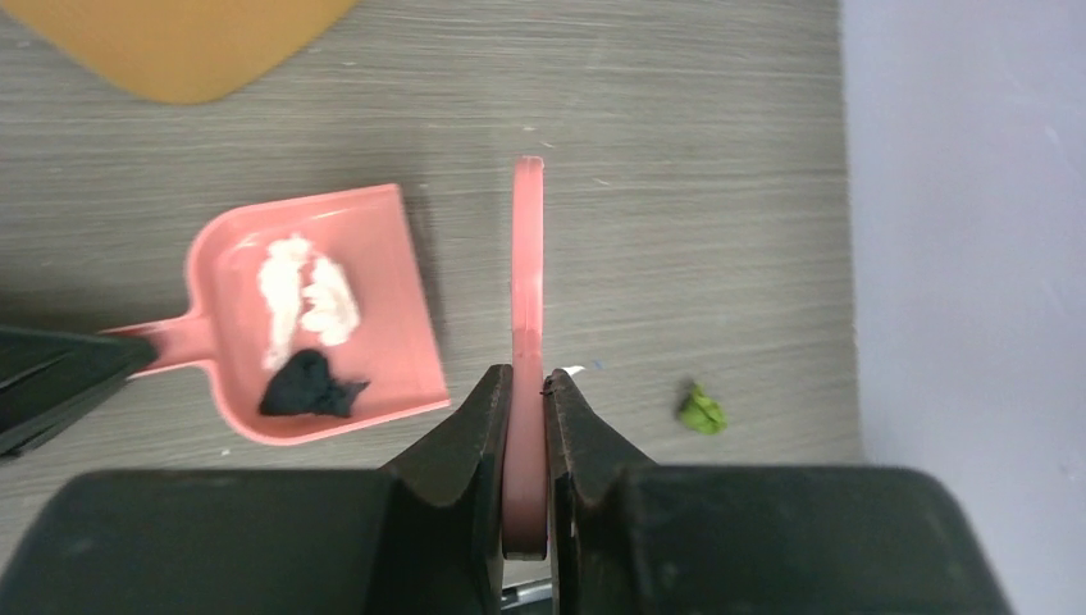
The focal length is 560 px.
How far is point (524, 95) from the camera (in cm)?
39.4
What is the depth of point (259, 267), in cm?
33.0
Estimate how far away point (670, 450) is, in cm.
43.9
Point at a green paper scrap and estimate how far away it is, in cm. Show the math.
Pixel: (703, 413)
Endpoints: (687, 400), (720, 430)
Span in the image = sqrt((720 - 687)^2 + (430 - 400)^2) = 45 px
Real span: about 3.5 cm
Distance = focal length * real span / span in the image = 560 * 3.5 / 45 = 43.6 cm
